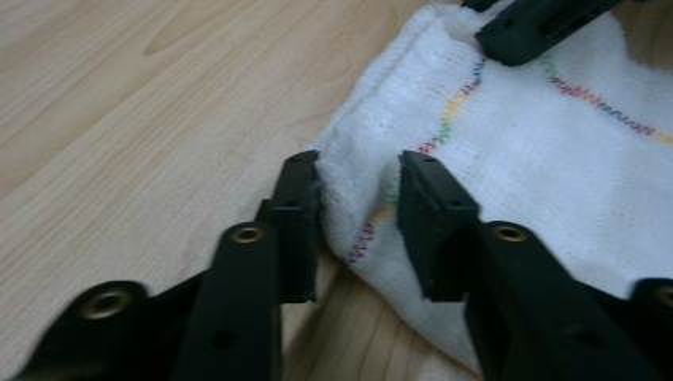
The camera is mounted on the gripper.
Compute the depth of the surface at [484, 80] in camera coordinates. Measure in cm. 11.6 centimetres
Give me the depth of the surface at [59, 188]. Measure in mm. 107 millimetres
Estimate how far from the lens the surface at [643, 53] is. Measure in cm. 15.3 centimetres
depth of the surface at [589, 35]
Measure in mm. 129 millimetres
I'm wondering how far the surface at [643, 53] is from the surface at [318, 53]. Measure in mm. 145 millimetres
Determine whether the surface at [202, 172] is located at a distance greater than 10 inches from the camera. no
